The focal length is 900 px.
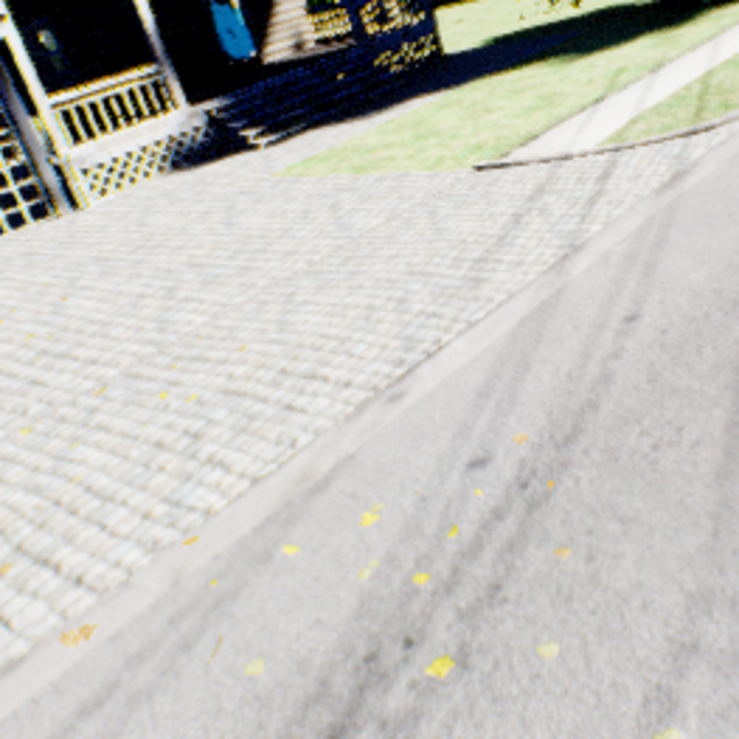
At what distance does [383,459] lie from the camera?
19.2 feet

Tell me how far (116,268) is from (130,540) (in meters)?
7.40

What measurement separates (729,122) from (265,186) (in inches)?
300

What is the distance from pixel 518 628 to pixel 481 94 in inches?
558

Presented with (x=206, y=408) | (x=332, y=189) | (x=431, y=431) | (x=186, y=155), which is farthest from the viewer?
(x=186, y=155)

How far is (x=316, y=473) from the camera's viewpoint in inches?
236

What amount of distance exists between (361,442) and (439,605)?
1.81m

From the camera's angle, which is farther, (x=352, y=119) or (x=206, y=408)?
(x=352, y=119)

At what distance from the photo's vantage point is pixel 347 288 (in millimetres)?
8892

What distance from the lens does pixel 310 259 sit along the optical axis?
10314mm

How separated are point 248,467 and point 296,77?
15.0 metres

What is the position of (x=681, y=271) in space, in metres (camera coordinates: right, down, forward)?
(2.46, -0.77, 6.74)

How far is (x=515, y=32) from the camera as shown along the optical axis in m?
24.1

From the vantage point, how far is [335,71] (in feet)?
66.5

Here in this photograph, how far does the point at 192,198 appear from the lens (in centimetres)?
1570

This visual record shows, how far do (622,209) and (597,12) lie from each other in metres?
17.2

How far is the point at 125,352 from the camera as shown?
31.1ft

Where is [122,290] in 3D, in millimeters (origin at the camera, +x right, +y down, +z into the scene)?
(-2875, -1044, 11630)

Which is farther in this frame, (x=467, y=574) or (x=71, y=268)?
(x=71, y=268)

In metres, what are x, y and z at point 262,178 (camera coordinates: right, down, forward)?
(-1.71, -3.29, 15.46)

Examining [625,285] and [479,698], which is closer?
[479,698]

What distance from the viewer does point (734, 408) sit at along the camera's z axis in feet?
16.2

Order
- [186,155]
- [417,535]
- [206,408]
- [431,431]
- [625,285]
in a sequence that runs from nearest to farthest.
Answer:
[417,535]
[431,431]
[625,285]
[206,408]
[186,155]
